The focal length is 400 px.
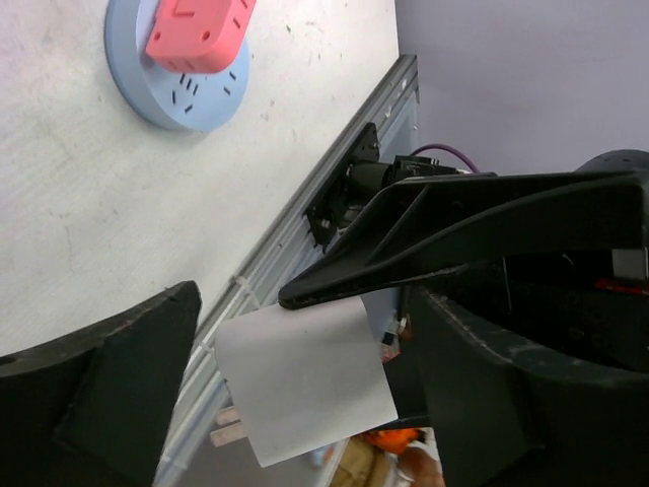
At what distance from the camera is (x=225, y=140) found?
1.130 ft

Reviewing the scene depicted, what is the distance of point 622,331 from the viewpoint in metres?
0.136

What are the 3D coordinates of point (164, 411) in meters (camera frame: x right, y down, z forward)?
(-0.046, 0.050, 0.120)

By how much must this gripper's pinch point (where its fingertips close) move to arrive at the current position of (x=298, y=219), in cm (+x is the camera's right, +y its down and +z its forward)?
(-1.6, -5.0, 33.0)

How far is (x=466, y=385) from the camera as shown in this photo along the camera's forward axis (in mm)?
92

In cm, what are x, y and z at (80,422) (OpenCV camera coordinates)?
(-4.7, 3.5, 7.8)

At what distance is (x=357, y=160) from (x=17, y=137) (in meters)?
0.409

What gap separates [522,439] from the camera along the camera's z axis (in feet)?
0.219

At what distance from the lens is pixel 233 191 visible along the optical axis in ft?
1.208

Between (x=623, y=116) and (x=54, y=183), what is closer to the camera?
(x=54, y=183)

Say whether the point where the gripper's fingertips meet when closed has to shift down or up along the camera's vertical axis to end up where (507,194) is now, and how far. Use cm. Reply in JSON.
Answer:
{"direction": "up", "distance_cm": 3.6}

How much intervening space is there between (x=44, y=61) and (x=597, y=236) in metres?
0.269

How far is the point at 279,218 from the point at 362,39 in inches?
10.73

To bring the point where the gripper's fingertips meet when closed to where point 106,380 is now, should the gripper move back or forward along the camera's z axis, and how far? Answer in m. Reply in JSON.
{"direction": "back", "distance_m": 0.061}

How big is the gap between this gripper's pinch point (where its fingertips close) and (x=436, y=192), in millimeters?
69

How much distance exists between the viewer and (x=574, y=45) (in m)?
0.565

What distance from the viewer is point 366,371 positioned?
145 millimetres

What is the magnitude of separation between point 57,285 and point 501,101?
0.697 meters

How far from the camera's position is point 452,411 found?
4.01 inches

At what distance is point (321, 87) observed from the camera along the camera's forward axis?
46.0 cm

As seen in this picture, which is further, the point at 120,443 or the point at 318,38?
the point at 318,38

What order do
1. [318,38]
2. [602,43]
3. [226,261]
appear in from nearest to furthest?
[226,261] < [318,38] < [602,43]

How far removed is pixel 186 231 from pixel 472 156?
2.079ft

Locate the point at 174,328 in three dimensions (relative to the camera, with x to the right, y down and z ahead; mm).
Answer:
(-46, 26, 128)

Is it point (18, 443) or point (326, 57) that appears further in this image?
point (326, 57)

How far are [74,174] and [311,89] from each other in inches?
11.01

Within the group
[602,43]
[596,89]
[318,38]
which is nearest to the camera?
[318,38]
